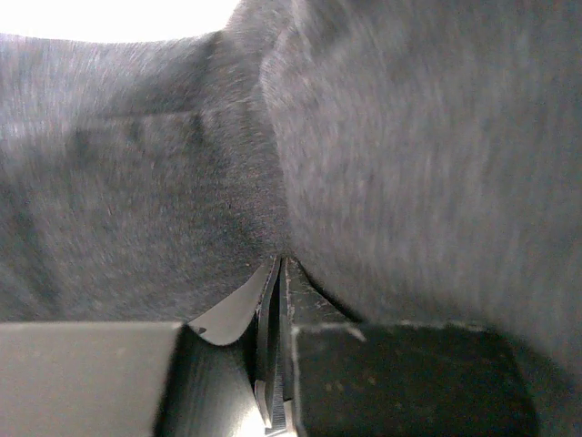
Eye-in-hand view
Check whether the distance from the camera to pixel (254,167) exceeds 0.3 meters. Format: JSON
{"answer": false}

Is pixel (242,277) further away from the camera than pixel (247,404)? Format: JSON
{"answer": true}

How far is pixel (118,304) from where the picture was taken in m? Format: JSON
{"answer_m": 0.157}

